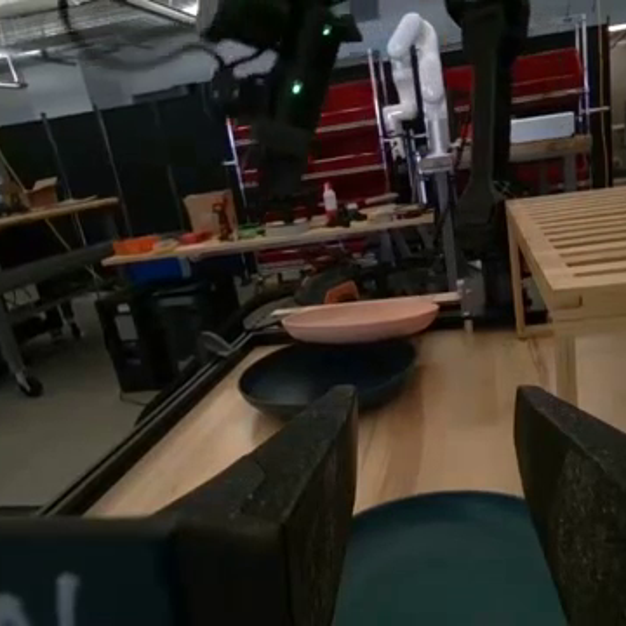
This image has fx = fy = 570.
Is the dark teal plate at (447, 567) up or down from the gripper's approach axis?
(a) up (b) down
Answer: b
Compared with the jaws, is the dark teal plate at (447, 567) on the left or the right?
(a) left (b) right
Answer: b
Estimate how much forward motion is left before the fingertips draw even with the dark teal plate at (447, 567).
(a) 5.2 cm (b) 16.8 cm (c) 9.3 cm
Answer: b
